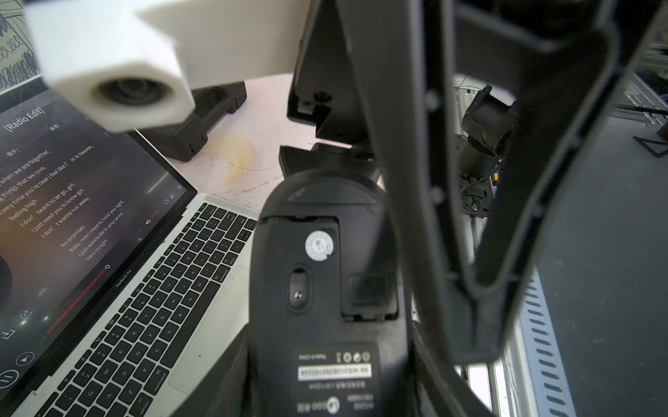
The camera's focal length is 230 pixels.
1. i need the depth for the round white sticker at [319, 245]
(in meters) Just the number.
0.08
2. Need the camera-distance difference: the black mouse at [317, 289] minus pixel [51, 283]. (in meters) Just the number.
-0.18
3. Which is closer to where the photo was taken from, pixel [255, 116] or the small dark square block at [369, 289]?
small dark square block at [369, 289]
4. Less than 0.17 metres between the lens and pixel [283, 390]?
Yep.
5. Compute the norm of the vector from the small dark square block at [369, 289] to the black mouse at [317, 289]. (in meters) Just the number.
0.02
